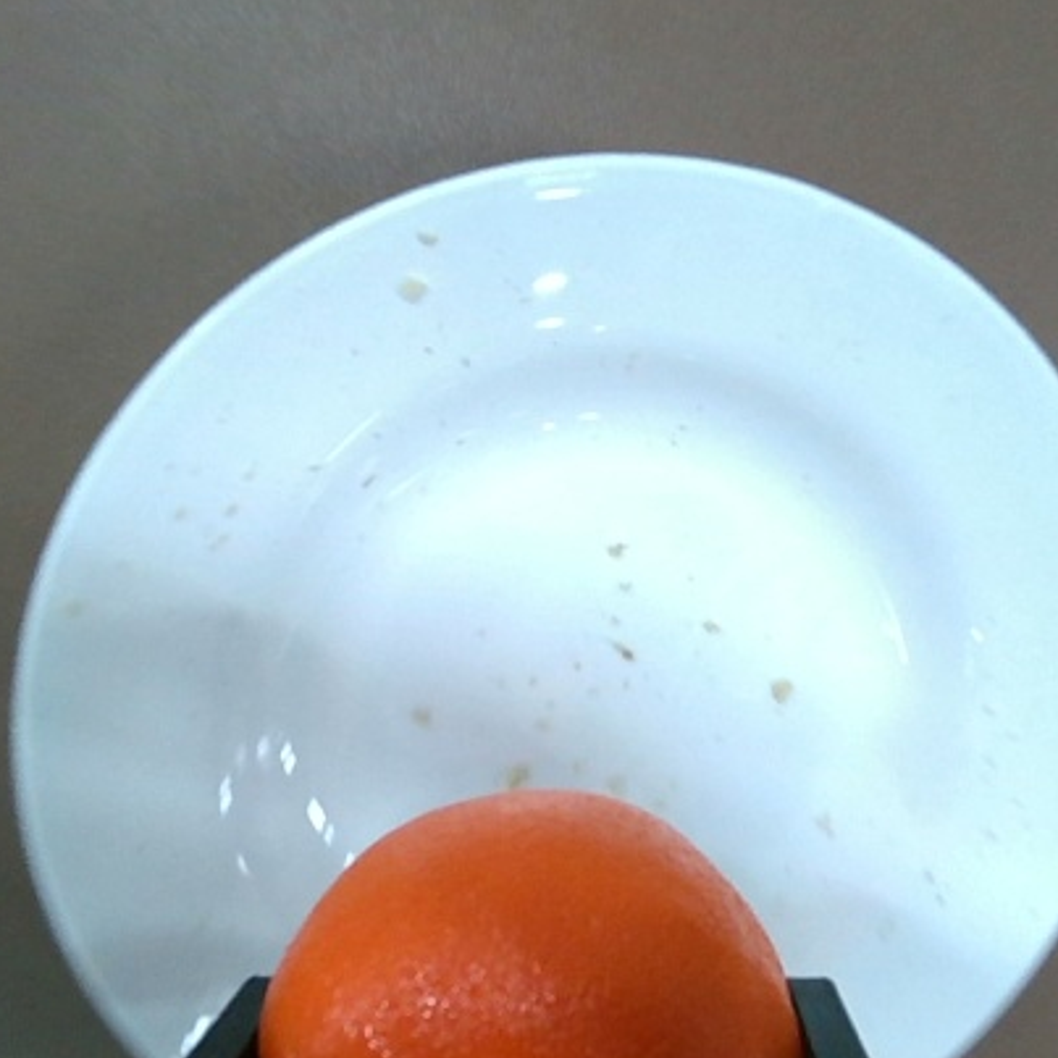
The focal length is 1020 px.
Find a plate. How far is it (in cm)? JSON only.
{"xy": [644, 481], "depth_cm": 21.4}
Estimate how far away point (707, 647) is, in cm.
22.6
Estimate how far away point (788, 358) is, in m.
0.199
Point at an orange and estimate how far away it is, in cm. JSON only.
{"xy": [529, 1038], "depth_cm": 11.3}
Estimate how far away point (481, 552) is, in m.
0.213
